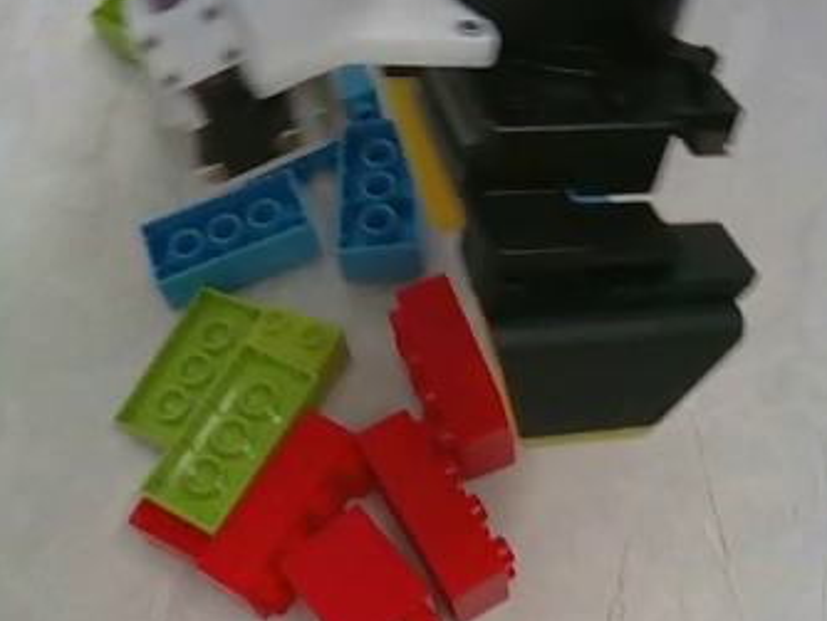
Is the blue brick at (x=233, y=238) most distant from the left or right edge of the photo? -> right
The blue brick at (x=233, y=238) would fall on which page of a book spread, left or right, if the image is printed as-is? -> left
